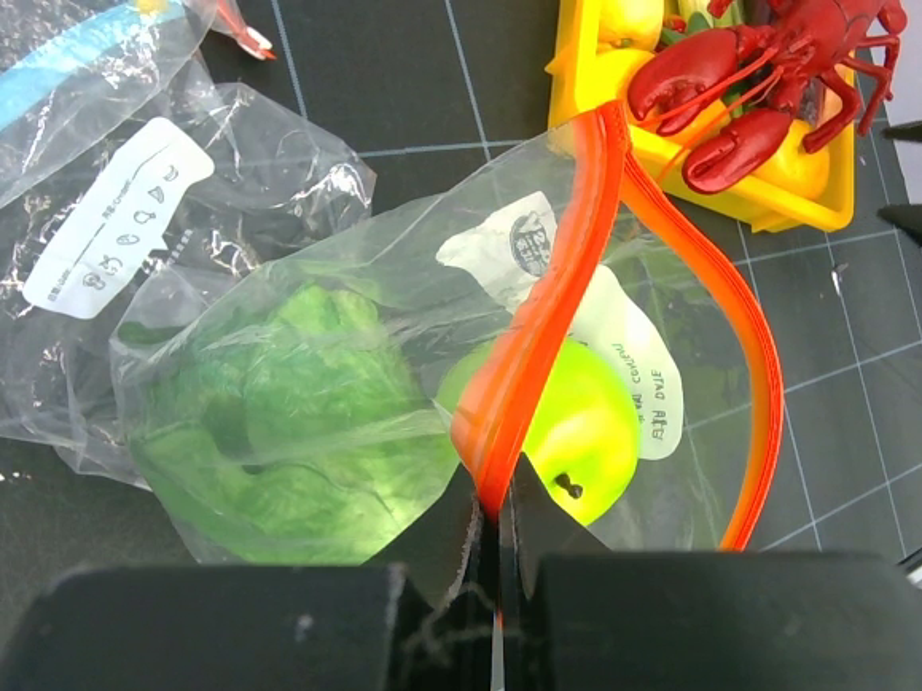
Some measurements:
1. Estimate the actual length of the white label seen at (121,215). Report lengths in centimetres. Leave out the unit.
9.9
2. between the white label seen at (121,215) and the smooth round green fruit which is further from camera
white label
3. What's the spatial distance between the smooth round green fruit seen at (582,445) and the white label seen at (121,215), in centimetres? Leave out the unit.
23.9
